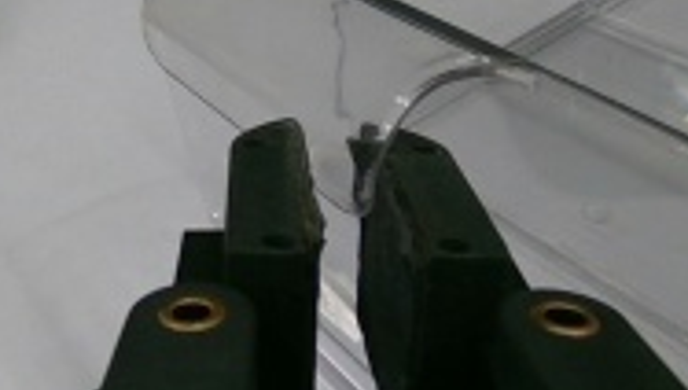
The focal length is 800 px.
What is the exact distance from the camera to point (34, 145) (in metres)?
0.271

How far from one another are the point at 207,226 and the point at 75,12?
0.162 metres

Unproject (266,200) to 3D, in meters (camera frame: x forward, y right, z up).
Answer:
(0.089, -0.009, -0.001)

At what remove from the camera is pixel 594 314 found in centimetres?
7.6

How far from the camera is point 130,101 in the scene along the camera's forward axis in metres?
0.286

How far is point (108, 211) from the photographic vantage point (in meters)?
0.242

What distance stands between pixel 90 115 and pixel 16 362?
0.109 meters

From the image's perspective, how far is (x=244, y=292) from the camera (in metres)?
0.080

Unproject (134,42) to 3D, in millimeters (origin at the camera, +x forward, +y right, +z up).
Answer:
(318, -86, 62)

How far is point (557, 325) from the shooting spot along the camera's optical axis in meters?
0.077

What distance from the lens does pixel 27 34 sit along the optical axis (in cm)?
33.1

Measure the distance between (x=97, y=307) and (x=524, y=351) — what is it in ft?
0.543

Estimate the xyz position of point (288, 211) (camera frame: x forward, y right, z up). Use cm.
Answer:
(8.7, -0.6, -0.2)

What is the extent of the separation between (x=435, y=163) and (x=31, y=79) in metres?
0.249

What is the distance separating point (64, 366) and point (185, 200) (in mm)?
65

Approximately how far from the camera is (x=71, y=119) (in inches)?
11.07

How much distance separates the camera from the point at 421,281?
8.0cm
